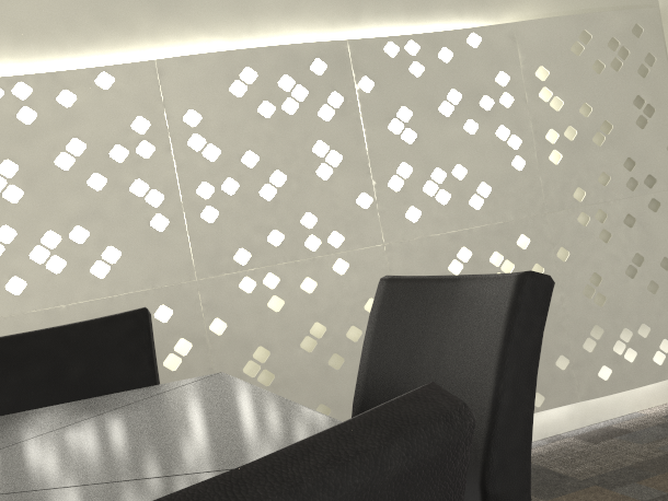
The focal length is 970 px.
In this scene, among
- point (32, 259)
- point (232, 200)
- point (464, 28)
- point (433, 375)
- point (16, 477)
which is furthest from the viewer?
point (464, 28)

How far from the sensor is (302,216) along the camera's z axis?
9.81 ft

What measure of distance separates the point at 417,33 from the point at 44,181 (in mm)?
1272

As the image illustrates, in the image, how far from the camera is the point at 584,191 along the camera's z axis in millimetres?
3360

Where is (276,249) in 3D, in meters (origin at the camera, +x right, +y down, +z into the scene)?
(-0.17, 0.00, 2.97)

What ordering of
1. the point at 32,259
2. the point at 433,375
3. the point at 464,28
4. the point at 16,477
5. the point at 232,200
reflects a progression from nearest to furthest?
the point at 16,477 < the point at 433,375 < the point at 32,259 < the point at 232,200 < the point at 464,28

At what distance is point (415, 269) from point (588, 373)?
728 mm

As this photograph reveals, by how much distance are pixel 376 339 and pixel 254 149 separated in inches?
68.1

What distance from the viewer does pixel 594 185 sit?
3.31 metres

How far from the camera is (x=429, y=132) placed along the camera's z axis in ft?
10.2

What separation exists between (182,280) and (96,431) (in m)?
1.77

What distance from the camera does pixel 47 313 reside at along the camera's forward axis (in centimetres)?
273

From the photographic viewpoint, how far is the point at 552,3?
3.35 metres

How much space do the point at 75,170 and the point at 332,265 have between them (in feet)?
2.64

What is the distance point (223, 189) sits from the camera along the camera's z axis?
9.76ft

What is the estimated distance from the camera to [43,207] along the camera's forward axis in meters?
2.75

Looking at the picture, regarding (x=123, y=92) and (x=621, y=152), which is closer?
(x=123, y=92)

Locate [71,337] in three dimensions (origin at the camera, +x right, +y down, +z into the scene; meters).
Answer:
(-0.45, 0.15, 1.71)

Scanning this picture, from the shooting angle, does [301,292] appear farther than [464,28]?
No

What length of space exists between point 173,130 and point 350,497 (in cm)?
259

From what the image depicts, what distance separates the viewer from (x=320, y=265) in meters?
3.01

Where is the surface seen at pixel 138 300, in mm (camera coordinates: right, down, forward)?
(-552, 141, 2802)

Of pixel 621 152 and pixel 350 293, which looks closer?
pixel 350 293
